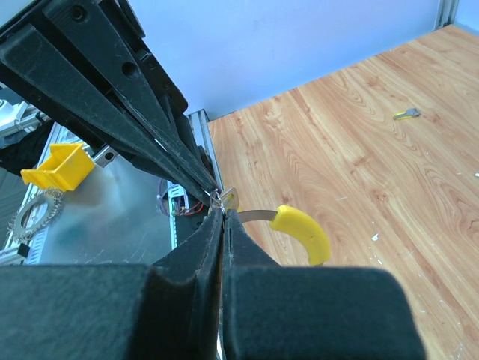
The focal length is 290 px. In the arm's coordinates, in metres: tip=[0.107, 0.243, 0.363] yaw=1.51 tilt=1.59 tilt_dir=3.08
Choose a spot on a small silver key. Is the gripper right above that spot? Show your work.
Small silver key: at (229, 196)
Going straight down, the gripper lands at: (301, 353)
Offset right in the picture ≈ -0.001 m
Offset up in the picture ≈ 0.020 m
Picture right, in the arm's axes = (cos(yaw), sin(yaw)) = (cos(1.51), sin(1.51)) = (0.061, 0.998)
Picture up, in the arm's axes = (-sin(yaw), cos(yaw)) = (-0.998, 0.061)
Move = offset right * picture right + offset up * picture up = -0.001 * (0.061, 0.998) + 0.020 * (-0.998, 0.061) = (-0.020, 0.000) m
Target = tip + move = (0.107, 0.243) + (-0.020, 0.000) = (0.087, 0.243) m
Length of the move = sqrt((-0.020)^2 + 0.000^2) = 0.02000 m
Lined up (within 0.02 m)? 0.02000 >= 0.02, so no
